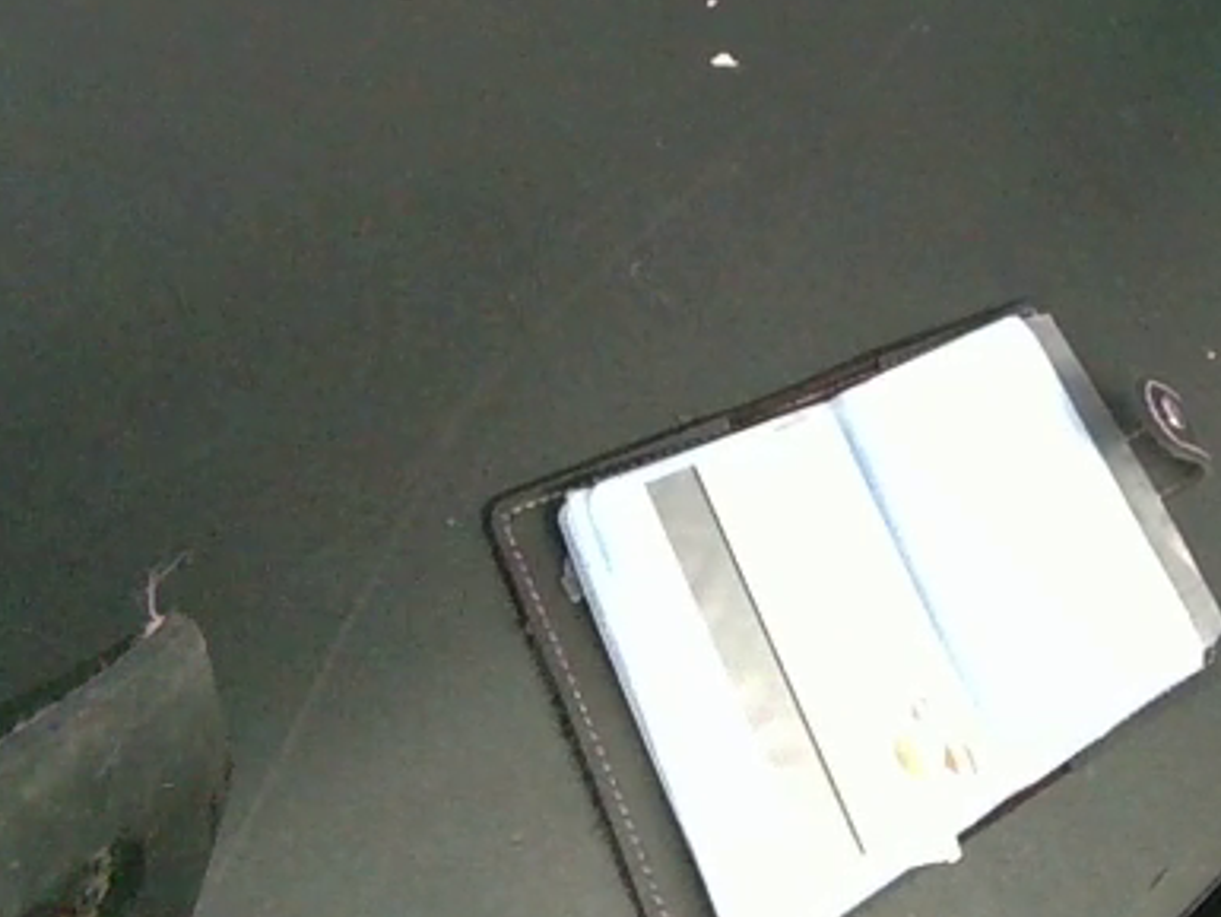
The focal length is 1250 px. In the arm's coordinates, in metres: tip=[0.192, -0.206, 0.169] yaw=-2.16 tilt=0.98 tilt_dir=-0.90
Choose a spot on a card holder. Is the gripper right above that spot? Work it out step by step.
Card holder: pixel (585, 737)
Where the gripper would land: (434, 819)
Gap right in the picture ≈ 0.026 m
Gap up in the picture ≈ 0.015 m
Picture right, in the arm's axes = (cos(yaw), sin(yaw)) = (cos(-2.16), sin(-2.16)) = (-0.556, -0.831)
Picture up, in the arm's axes = (-sin(yaw), cos(yaw)) = (0.831, -0.556)
Move = gap right × picture right + gap up × picture up = 0.026 × (-0.556, -0.831) + 0.015 × (0.831, -0.556) = (-0.002, -0.030) m
Goal = tip + move = (0.192, -0.206) + (-0.002, -0.030) = (0.190, -0.236) m
Distance to move = √((-0.002)² + (-0.030)²) = 0.030 m
Lined up (within 0.02 m)? 0.030 ≥ 0.02, so no
